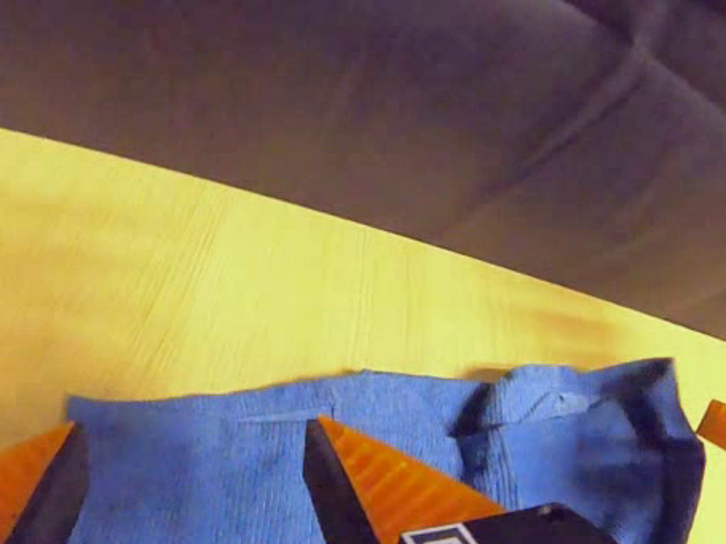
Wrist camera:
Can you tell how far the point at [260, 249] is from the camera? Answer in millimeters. 400 mm
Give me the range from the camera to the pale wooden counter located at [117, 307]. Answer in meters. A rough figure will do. 0.33 m
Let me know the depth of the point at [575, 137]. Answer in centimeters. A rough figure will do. 30 cm
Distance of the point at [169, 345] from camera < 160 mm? no
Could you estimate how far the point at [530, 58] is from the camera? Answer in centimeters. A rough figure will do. 25 cm
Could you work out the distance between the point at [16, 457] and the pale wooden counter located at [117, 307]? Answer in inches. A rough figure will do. 10 in
